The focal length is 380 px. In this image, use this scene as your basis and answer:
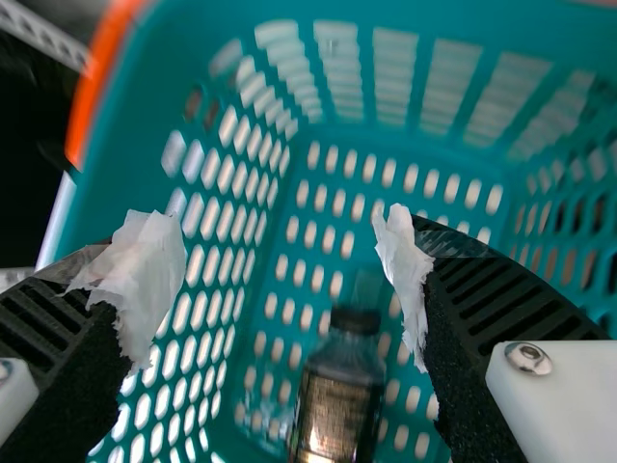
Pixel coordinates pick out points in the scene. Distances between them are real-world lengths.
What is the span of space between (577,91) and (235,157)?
20.3cm

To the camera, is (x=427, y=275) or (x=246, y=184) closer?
(x=427, y=275)

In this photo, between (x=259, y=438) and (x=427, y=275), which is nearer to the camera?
(x=427, y=275)

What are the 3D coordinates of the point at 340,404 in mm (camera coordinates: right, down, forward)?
(23, 128, 268)

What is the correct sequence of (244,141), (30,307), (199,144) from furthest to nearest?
(244,141)
(199,144)
(30,307)

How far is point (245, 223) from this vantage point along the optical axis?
301mm

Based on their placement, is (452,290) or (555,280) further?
(555,280)

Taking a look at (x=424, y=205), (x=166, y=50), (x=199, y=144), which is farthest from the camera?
(x=424, y=205)

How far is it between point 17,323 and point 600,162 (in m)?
0.26

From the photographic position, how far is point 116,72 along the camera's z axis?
0.16m

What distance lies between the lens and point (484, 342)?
2.97 inches

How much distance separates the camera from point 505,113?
9.27 inches

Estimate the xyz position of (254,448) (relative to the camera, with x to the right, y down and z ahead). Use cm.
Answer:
(-5.1, 21.0, 35.2)

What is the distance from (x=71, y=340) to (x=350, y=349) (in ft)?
0.77

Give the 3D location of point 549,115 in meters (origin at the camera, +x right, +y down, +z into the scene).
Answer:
(0.141, -0.064, 0.218)

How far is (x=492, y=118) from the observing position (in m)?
0.25

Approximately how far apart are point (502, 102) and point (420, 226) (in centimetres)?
15.8

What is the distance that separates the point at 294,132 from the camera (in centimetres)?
33.0

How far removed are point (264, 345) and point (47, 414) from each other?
0.30 m

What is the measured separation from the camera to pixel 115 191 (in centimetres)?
18.0

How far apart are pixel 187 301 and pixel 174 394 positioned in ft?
0.26

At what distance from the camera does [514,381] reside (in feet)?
0.21

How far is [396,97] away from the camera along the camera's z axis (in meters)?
0.26
